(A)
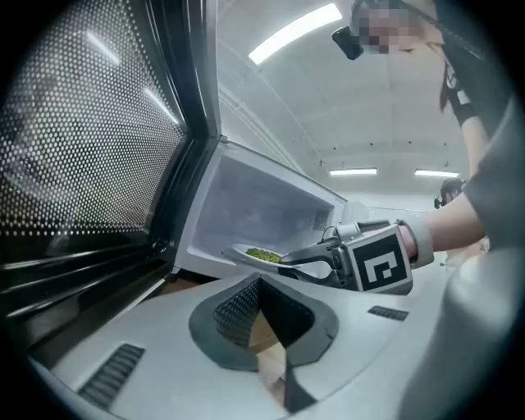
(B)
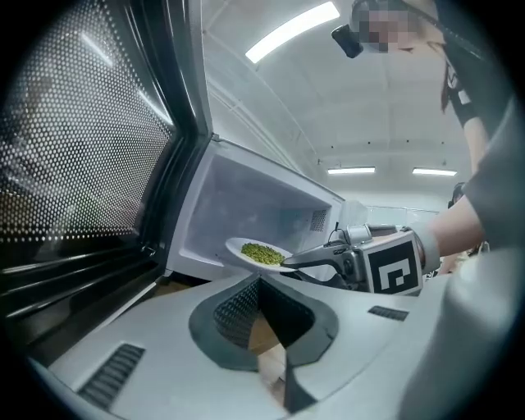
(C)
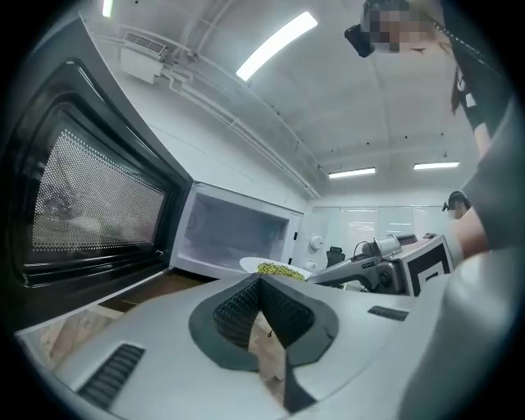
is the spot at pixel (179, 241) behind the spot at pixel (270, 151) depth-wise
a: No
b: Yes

a

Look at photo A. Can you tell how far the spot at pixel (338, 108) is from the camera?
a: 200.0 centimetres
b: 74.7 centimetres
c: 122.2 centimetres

a

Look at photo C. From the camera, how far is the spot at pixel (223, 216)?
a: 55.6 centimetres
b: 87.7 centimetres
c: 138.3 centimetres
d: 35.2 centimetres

a

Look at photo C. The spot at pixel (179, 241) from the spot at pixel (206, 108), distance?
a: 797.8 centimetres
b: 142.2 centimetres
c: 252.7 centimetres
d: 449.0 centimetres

c

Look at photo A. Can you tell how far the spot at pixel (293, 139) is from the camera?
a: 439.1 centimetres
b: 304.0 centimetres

b

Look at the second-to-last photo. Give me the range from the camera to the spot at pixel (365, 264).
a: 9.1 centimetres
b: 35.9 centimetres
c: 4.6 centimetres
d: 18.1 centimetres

a

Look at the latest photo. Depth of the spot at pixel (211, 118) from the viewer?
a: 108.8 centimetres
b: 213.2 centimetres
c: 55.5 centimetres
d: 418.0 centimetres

b

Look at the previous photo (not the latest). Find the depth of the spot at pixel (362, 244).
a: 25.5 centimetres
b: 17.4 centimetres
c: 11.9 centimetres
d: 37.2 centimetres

c

